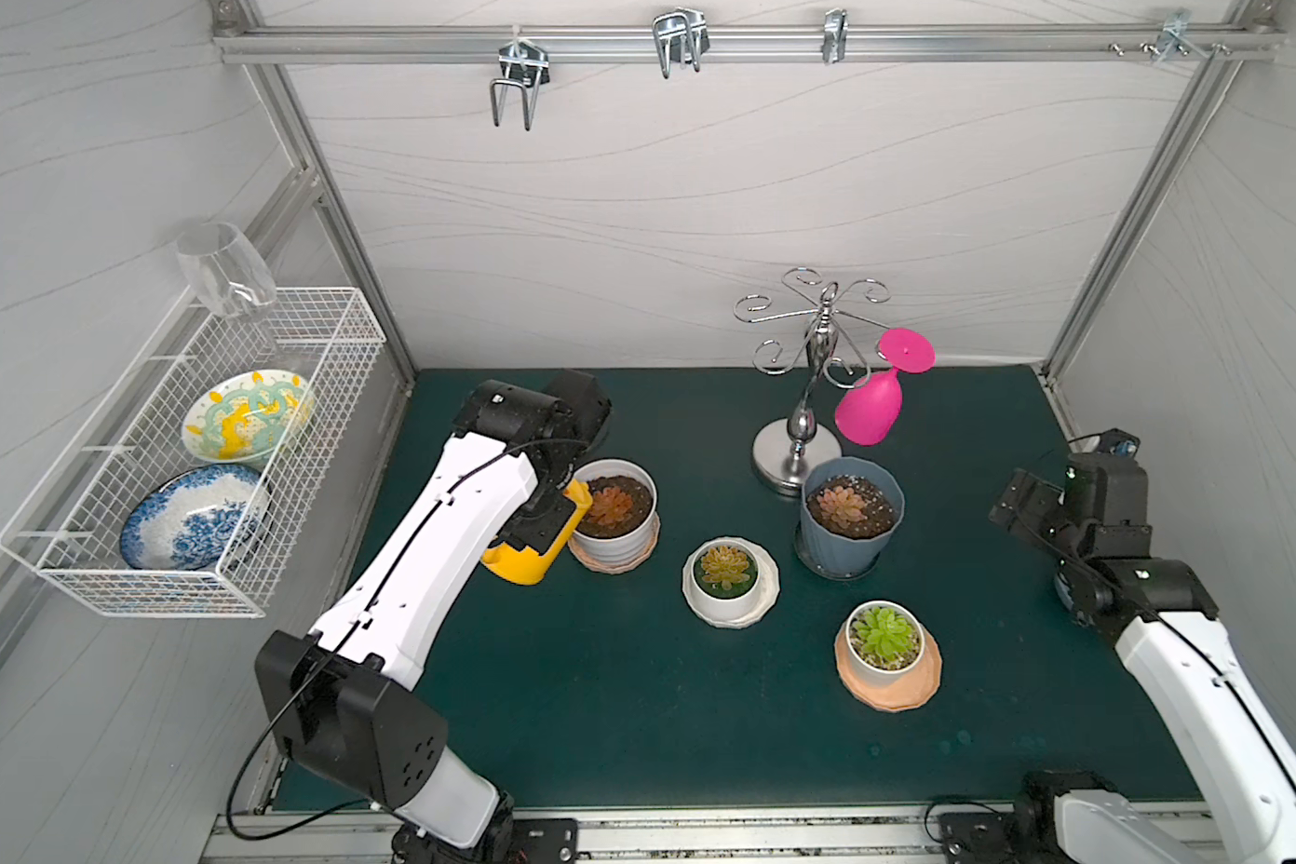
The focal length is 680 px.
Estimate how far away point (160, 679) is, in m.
0.700
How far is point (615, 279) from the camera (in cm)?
112.0
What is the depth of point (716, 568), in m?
0.894
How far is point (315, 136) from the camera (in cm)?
93.2
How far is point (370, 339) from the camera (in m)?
0.796
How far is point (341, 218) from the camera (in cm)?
100.4
